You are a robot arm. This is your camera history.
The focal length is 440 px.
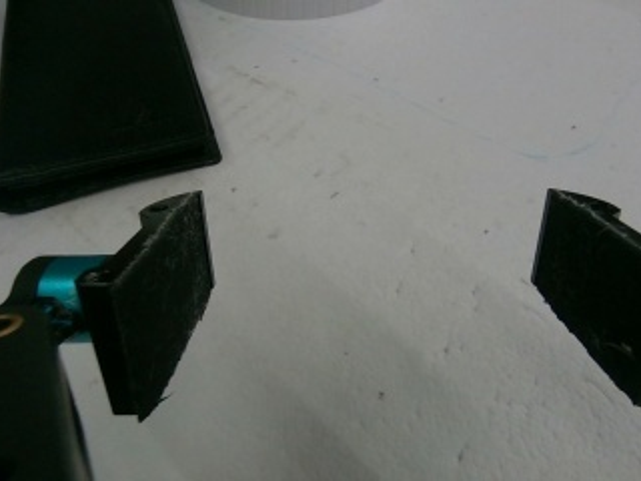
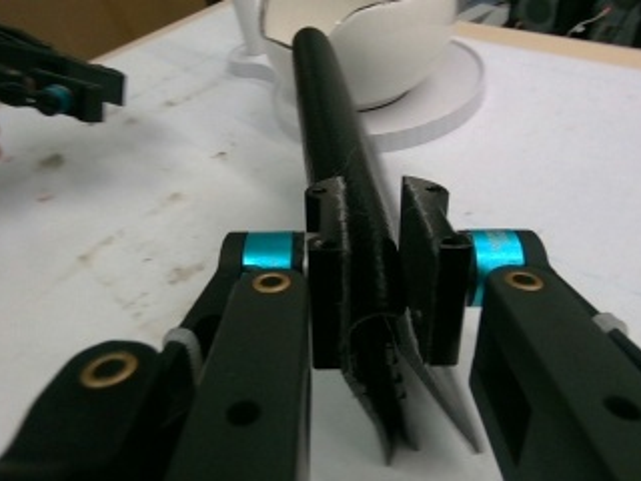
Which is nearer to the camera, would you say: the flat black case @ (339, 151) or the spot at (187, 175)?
the flat black case @ (339, 151)
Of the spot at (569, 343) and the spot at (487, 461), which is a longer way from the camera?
the spot at (487, 461)
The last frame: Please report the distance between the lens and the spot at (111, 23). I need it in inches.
68 inches
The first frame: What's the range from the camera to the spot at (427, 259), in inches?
7 inches
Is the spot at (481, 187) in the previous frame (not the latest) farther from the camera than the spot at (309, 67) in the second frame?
no
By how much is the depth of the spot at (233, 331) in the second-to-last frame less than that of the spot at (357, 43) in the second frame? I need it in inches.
4 inches
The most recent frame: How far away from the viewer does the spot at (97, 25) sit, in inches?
67 inches
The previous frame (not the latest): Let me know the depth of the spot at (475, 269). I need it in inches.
6 inches
